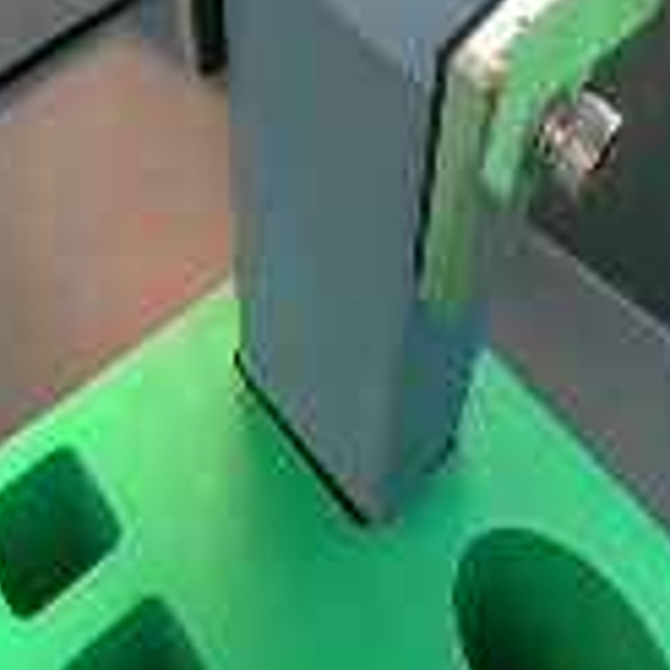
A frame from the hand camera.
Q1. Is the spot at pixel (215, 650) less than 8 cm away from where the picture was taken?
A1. no

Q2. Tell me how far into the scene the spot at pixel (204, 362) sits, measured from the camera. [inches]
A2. 8.7 in

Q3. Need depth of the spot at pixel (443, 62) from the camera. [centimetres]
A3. 11.6 cm

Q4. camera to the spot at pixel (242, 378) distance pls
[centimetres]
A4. 21.8 cm

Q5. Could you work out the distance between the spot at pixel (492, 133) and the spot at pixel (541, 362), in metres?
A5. 0.188 m

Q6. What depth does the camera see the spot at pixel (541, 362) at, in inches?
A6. 11.6 in

